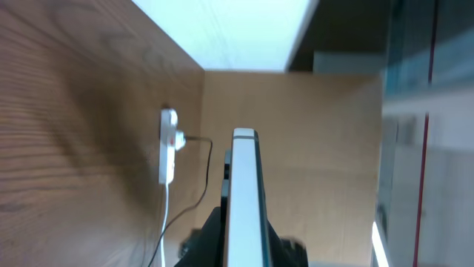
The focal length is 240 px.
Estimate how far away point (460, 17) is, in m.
2.375
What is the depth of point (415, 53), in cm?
284.4
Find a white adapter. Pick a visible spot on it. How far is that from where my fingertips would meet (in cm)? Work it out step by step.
Where the fingertips would meet: pixel (236, 218), depth ~ 9.5 cm
White adapter: pixel (172, 136), depth ~ 64.7 cm
Forward = object depth - fingertip depth = 64.7 - 9.5 = 55.2 cm
Right of the fingertips ~ -17.8 cm
Down from the fingertips ~ -2.5 cm
Distance = sqrt(forward**2 + right**2 + down**2) = sqrt(55.2**2 + (-17.8)**2 + (-2.5)**2) = 58.1 cm
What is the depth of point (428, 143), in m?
2.653
